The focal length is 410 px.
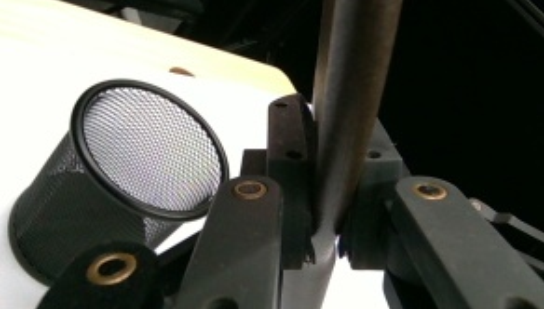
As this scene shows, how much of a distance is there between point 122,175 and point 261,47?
129.0cm

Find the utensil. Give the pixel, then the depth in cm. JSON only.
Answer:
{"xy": [360, 47], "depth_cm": 5.8}

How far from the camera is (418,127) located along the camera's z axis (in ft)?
3.888

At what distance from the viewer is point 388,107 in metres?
1.255

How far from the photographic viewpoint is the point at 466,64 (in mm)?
1096

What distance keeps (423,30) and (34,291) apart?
1205mm

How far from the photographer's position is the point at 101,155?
0.795 feet

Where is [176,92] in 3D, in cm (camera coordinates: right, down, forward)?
(-9.9, -6.5, 42.3)

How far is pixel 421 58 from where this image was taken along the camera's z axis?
1185mm

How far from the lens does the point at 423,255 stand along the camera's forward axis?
63 mm

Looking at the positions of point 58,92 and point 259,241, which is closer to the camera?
point 259,241

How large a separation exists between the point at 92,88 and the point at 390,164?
0.172 meters

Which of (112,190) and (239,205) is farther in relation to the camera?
(112,190)

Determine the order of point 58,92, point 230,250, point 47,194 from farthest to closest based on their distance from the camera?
point 58,92
point 47,194
point 230,250

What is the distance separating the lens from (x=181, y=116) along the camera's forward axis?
0.252 meters

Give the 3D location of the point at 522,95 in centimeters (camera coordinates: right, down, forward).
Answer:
(64.5, -15.1, 99.9)

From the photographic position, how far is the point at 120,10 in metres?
1.473

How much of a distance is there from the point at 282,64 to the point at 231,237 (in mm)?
1499
